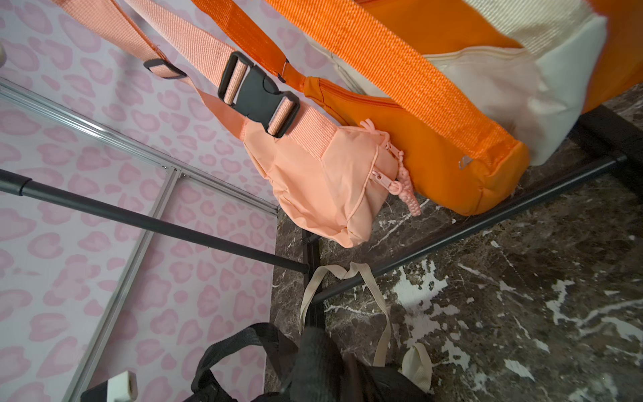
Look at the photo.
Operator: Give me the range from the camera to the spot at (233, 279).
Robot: 722 mm
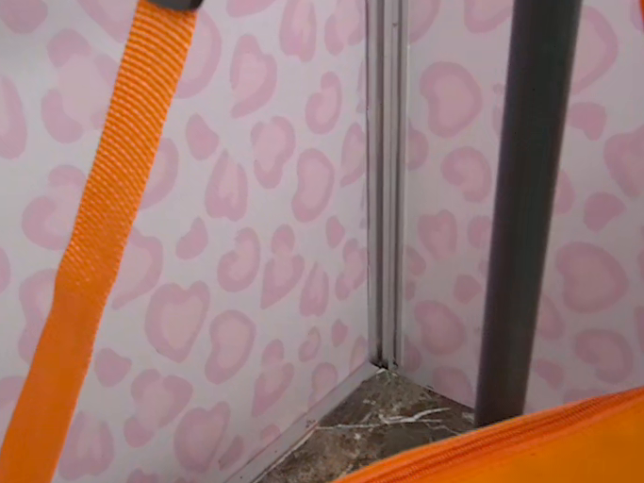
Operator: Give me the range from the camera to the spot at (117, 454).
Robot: 533 mm
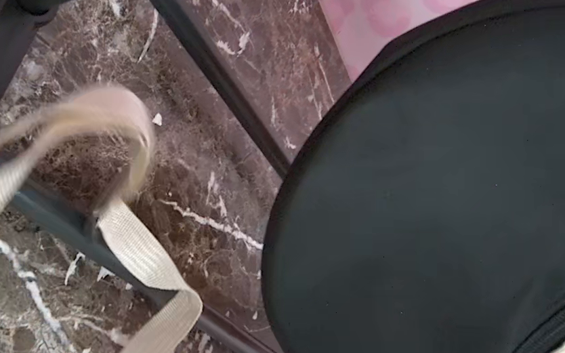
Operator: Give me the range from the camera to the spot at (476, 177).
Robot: 211 mm
